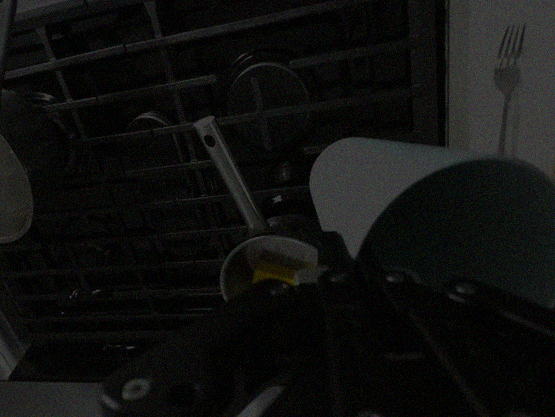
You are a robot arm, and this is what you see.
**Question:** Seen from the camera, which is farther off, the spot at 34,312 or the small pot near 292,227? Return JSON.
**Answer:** {"result": "spot at 34,312"}

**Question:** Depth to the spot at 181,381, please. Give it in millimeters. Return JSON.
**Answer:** {"result_mm": 86}

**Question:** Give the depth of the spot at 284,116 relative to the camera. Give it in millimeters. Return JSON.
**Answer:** {"result_mm": 536}

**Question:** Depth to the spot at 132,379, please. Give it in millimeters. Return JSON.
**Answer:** {"result_mm": 86}

